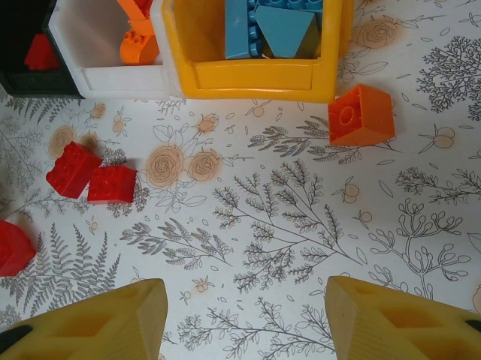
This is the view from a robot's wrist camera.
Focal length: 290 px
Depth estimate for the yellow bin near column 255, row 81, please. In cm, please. 21.0 cm
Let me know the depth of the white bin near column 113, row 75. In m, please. 0.258 m
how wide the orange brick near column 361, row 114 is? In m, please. 0.042 m
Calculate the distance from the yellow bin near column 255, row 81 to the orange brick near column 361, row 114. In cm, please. 7.6 cm
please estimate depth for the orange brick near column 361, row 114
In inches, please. 7.3 in
